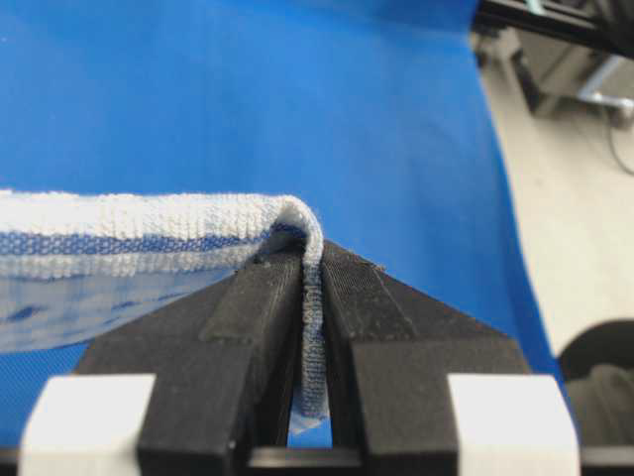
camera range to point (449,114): 16.1 inches
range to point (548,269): 49.1 inches
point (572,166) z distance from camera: 56.6 inches
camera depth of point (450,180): 14.9 inches
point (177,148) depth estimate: 13.0 inches
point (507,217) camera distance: 14.7 inches
